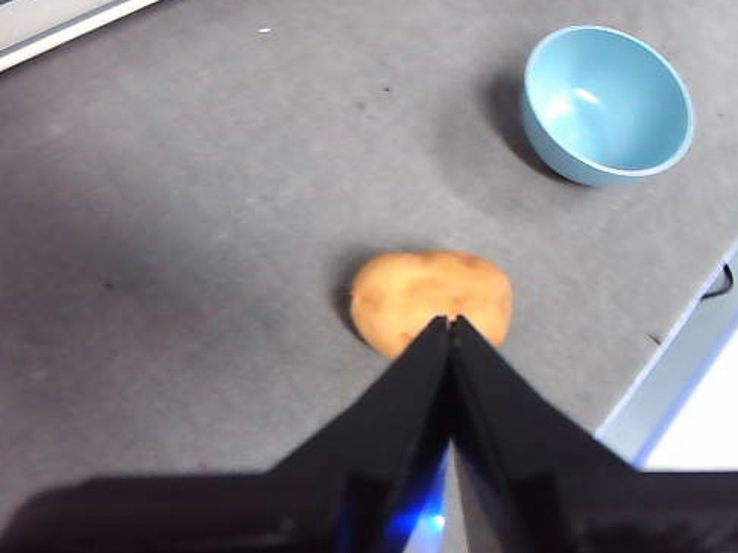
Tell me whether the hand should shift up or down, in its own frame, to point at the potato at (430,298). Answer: down
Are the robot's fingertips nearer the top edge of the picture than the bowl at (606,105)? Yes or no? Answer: No.
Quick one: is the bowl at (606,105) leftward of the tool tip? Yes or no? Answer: No.
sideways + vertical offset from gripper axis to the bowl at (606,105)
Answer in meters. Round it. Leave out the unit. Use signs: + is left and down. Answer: -0.12, 0.04
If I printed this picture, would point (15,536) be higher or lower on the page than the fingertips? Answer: Lower.
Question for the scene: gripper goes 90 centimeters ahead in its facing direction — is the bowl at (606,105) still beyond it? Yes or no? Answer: No.
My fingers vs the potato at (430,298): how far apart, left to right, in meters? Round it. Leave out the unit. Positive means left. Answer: 0.01
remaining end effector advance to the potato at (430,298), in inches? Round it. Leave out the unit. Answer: 9
